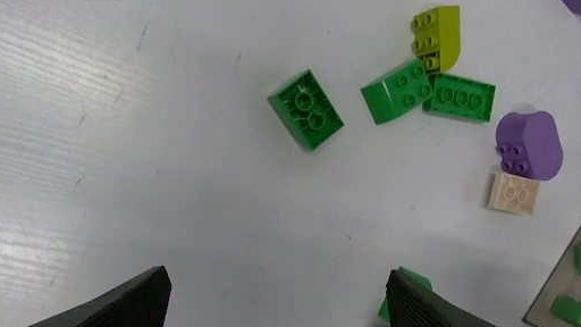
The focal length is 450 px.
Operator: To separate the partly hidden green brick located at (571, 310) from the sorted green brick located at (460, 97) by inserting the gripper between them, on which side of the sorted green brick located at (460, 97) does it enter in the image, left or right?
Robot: right
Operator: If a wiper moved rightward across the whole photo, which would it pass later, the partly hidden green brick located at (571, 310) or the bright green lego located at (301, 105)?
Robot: the partly hidden green brick
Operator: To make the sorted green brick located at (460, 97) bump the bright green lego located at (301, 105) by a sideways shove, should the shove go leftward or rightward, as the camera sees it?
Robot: leftward
